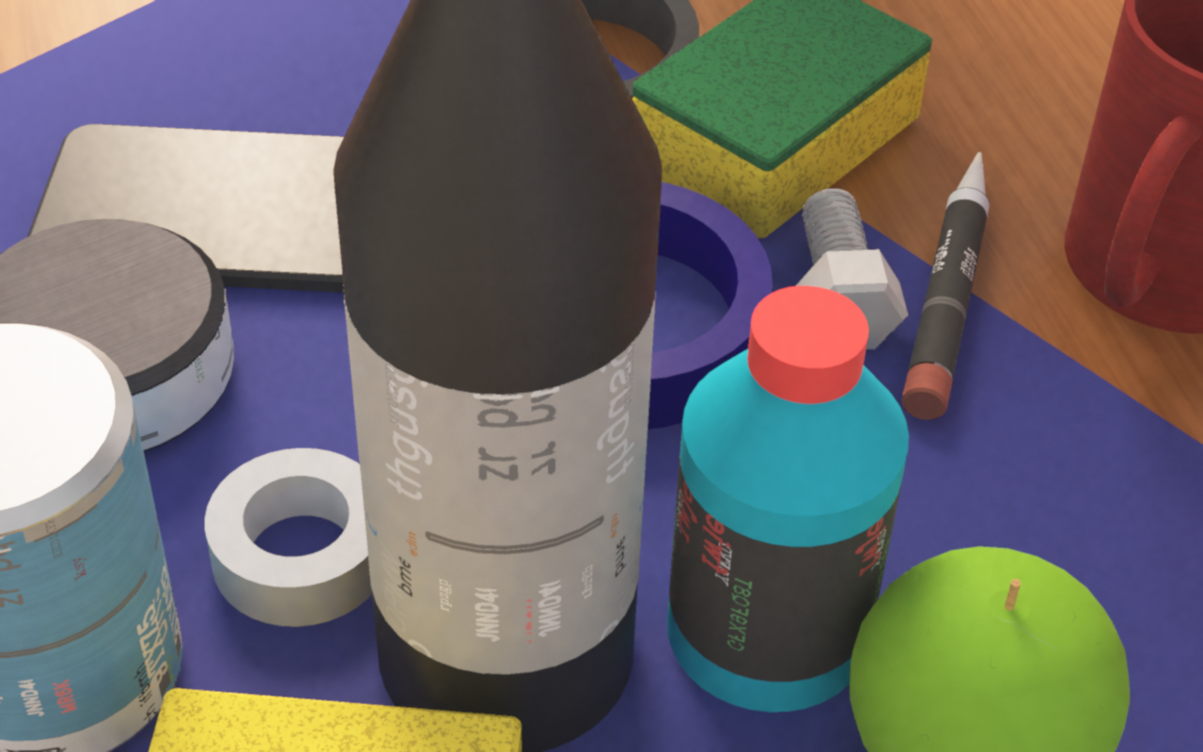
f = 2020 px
<question>The bottle located at (784, 507) — depth? (Unit: metres)</question>
<answer>0.525 metres</answer>
<question>What is the direct line distance between the bolt located at (851, 263) and the bottle located at (784, 507)? (Unit: metres)</question>
<answer>0.172 metres</answer>
<question>Not the pixel distance, the real one: how far is the marker located at (947, 298) from the can located at (131, 312)? (Unit: metres)</question>
<answer>0.272 metres</answer>
